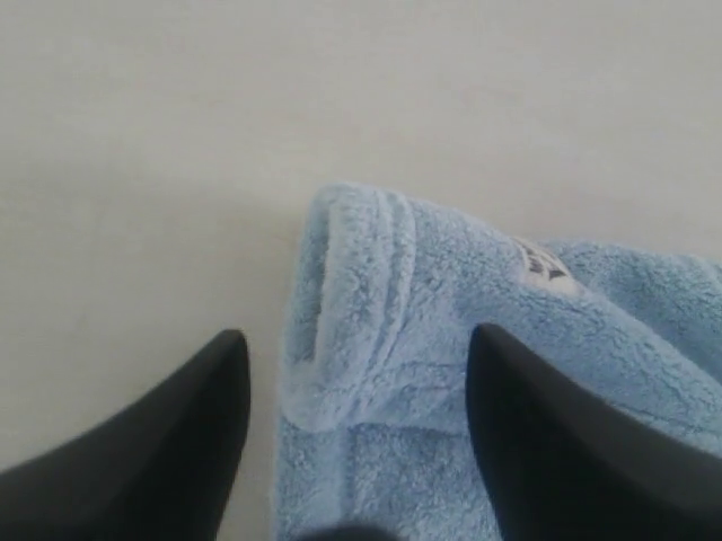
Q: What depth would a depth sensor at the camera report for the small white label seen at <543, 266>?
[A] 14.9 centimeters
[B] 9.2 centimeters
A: A
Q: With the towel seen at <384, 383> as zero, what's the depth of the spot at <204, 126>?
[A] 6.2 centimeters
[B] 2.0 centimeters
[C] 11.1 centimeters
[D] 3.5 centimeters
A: D
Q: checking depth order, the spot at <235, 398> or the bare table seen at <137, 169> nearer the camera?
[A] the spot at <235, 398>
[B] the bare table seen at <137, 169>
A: A
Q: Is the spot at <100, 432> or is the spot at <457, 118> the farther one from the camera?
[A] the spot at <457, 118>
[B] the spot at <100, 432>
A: A
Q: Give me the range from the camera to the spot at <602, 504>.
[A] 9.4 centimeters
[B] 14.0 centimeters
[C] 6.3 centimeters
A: C
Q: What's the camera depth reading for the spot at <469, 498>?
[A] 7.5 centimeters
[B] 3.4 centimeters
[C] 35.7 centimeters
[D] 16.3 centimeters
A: D
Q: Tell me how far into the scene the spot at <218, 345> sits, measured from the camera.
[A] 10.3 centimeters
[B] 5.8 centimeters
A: A
